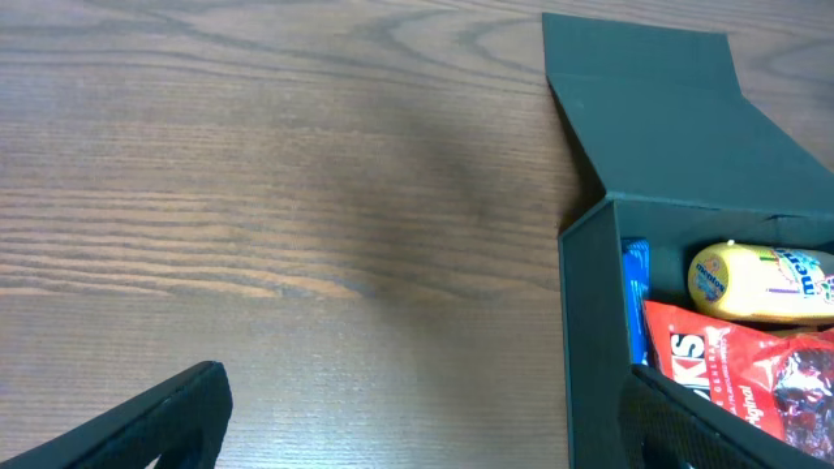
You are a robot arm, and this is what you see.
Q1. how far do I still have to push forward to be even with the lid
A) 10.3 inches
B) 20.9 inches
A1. A)

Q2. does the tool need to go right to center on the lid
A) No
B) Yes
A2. B)

